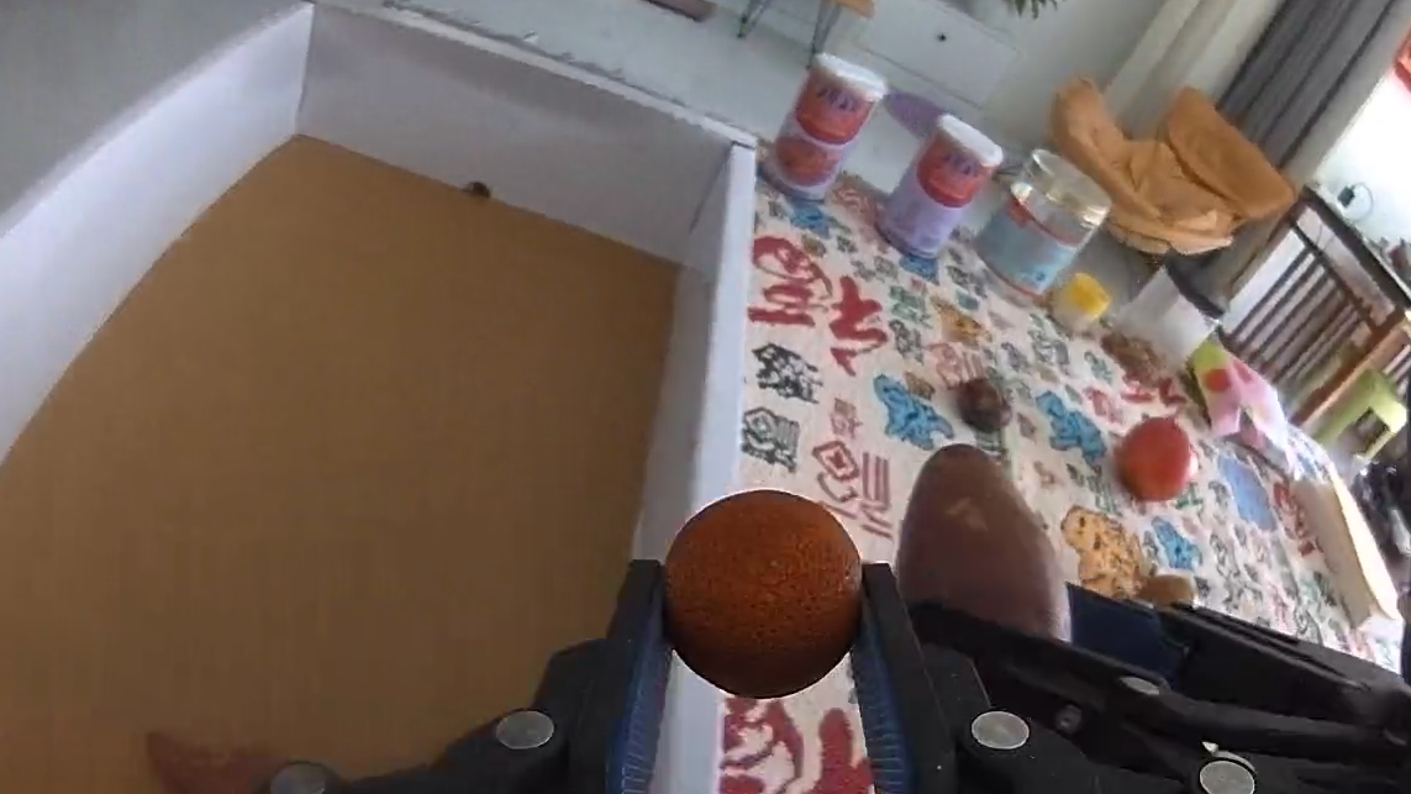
Operator: Of the white box and the red fruit at pixel (1156, 456), which lies nearer to the camera? Reply in plain English.
Robot: The closer one is the white box.
Operator: Please work out how wide the rough-skinned orange fruit at pixel (764, 593) is. I need it in centimetres. Reply in plain English.
Robot: Around 2.9 cm across.
Operator: Please report the distance between the lens and the rough-skinned orange fruit at pixel (764, 593). I need it in centimetres. Reply in plain English.
Robot: I'd estimate 10.8 cm.
